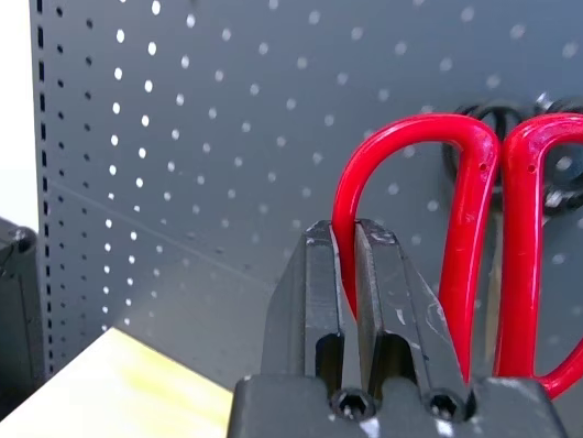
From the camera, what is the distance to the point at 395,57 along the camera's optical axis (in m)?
0.215

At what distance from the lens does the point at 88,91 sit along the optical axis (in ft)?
0.987

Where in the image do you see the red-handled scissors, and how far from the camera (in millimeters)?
(514, 245), 99 millimeters

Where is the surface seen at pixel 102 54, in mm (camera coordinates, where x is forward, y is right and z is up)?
(283, -122, 106)

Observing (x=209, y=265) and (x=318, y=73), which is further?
(x=209, y=265)

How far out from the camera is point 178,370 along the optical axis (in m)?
0.386

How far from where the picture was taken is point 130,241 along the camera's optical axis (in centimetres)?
34.6

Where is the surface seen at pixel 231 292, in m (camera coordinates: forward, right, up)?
(0.327, -0.045, -0.054)

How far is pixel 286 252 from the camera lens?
292 mm

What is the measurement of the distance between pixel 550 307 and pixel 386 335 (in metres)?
0.210

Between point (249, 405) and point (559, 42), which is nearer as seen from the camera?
point (249, 405)

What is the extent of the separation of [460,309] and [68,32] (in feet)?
0.973

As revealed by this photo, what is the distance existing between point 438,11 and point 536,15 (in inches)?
1.69

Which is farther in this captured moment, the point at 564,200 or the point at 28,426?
the point at 28,426

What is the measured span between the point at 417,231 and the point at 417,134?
0.151 meters

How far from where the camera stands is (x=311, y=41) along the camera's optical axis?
0.749 ft

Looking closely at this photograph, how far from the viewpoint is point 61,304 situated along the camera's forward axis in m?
0.421

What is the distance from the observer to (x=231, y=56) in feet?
0.819
